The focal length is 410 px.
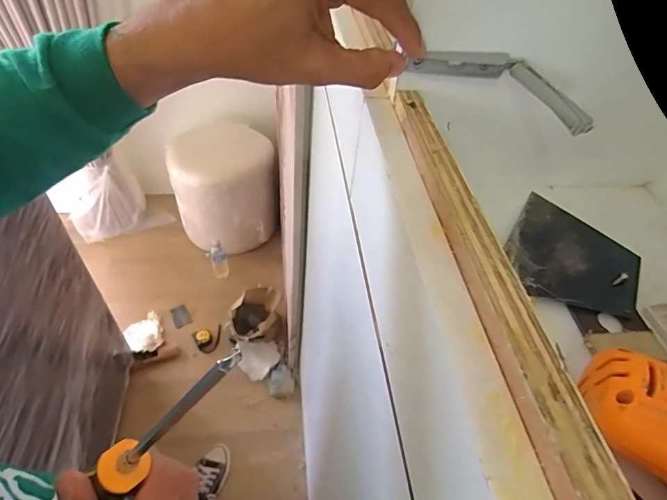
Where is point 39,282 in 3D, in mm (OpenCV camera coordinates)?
(-647, 73, 906)

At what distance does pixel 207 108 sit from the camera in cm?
166.0

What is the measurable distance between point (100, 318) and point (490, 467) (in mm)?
1323

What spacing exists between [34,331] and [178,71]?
86.2 cm

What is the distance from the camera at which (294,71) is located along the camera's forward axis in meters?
0.26

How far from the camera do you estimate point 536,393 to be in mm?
153

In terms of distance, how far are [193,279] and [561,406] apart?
184.5 cm

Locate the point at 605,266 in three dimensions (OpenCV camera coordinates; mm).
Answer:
(216, 13, 326)

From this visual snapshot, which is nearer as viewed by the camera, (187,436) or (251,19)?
(251,19)

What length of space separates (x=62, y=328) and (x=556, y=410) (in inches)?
44.80

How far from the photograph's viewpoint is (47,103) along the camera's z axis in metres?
0.27

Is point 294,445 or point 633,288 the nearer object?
point 633,288

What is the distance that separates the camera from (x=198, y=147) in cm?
177.4

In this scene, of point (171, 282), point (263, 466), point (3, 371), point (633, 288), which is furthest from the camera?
point (171, 282)

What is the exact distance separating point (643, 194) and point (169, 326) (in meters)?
1.57

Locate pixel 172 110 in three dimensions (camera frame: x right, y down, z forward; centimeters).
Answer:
(-63.3, -55.1, 161.8)

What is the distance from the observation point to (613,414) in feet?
0.68

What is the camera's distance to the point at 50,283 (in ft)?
3.12

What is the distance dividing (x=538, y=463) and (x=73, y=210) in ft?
7.09

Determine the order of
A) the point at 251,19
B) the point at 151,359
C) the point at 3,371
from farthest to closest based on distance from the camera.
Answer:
the point at 151,359 > the point at 3,371 > the point at 251,19

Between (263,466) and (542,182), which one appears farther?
(263,466)

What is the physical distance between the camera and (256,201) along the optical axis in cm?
171.8

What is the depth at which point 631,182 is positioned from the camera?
0.42 meters
